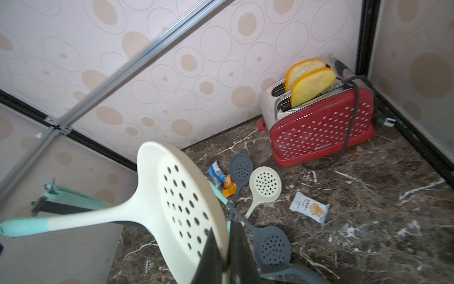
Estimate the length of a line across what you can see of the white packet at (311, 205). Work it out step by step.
Real size: about 4.3 cm
Edges: (306, 215), (314, 200)
Size in pixels = sqrt((314 - 306)^2 + (215 - 200)^2) = 17 px
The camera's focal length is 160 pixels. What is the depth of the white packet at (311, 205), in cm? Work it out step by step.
Distance = focal length * real size / size in pixels = 160 * 4.3 / 17 = 40.5 cm
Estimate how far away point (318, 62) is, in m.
0.400
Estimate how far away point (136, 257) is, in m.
0.633
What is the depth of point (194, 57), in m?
0.550
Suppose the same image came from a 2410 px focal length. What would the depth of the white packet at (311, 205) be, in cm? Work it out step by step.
Distance = focal length * real size / size in pixels = 2410 * 4.3 / 17 = 609.6 cm
